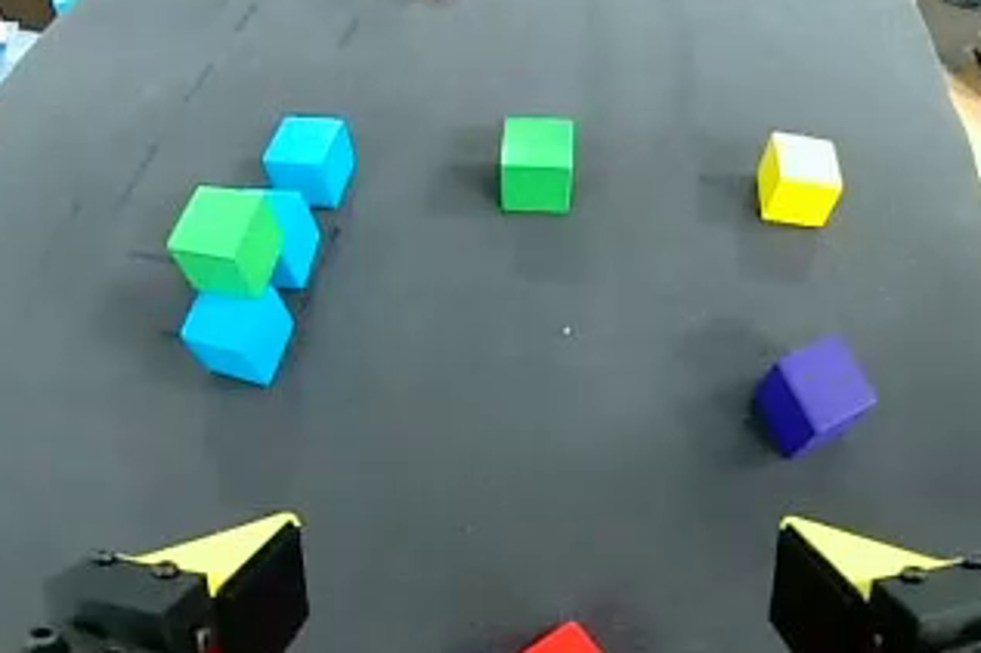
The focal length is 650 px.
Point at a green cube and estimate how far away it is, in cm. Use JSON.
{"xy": [540, 143], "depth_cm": 27.4}
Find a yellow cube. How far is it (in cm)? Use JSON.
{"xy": [799, 181], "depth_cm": 26.5}
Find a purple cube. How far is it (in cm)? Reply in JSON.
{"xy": [812, 397], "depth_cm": 21.0}
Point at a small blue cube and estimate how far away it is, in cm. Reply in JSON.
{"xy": [311, 153], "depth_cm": 27.0}
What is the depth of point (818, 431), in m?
0.20
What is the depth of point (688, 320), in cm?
26.2
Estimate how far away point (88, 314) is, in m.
0.26
